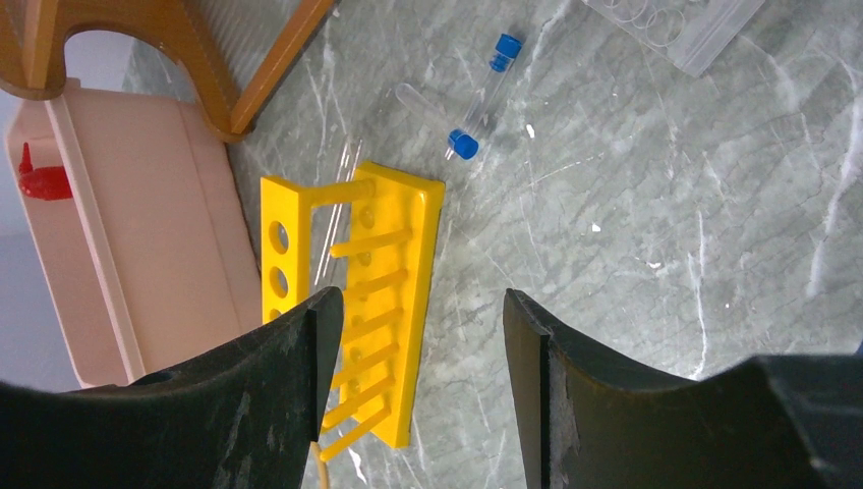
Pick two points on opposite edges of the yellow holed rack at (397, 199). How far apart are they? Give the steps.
True size ≈ 20.2 cm
Edge pixels: (353, 180), (353, 442)
Apparent size = 442 − 180 = 262 px
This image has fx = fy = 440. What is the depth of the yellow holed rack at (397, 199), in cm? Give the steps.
Distance from the camera = focal length × true size / apparent size = 440 × 20.2 / 262 = 33.9 cm
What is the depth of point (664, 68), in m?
0.210
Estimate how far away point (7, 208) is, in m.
0.723
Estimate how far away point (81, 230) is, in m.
0.500
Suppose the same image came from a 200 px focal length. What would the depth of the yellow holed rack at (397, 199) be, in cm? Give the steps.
Distance from the camera = focal length × true size / apparent size = 200 × 20.2 / 262 = 15.4 cm
